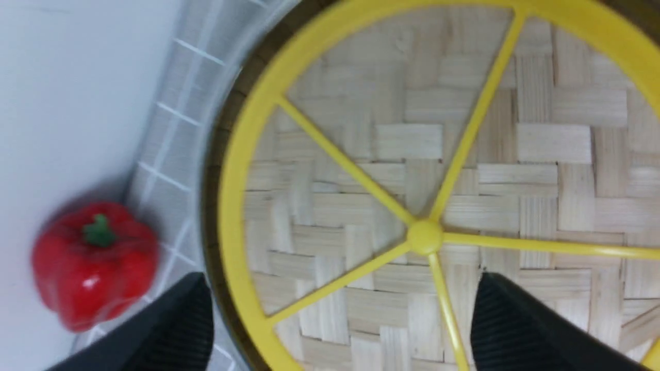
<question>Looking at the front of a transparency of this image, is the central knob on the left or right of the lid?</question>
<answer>left</answer>
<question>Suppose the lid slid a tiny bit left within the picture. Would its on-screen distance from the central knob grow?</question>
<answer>no</answer>
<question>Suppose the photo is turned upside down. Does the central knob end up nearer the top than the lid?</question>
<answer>yes</answer>
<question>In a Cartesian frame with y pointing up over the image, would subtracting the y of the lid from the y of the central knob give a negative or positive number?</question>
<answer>negative</answer>
